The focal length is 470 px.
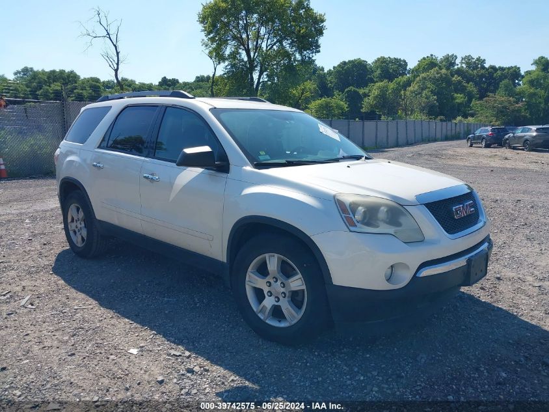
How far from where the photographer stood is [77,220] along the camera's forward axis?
5.74 m

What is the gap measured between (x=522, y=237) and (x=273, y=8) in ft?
103

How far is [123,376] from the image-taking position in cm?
323

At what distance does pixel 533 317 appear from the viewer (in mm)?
4151

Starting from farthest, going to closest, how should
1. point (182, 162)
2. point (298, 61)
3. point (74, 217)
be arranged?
point (298, 61) > point (74, 217) > point (182, 162)

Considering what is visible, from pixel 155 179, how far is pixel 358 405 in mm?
2665

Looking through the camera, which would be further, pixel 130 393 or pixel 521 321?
pixel 521 321

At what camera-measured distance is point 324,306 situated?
3340mm

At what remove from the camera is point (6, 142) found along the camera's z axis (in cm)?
1372

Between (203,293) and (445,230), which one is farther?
(203,293)

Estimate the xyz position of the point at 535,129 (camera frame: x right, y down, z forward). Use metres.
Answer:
(15.60, -4.59, 28.29)

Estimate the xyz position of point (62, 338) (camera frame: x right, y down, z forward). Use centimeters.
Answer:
(-168, 105, 376)

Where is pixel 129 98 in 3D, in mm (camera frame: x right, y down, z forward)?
(-1659, -1230, 5431)

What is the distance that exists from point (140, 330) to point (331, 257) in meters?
1.80

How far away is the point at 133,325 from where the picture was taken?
4.02 metres

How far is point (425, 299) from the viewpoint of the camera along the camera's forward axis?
326cm

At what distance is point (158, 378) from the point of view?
3.21 metres

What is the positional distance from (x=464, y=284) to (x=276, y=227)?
1.44m

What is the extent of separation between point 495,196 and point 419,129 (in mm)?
40920

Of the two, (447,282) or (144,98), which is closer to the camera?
(447,282)

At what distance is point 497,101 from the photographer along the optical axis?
2944 inches

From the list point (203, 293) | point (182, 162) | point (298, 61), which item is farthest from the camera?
point (298, 61)

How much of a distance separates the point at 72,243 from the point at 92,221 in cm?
60
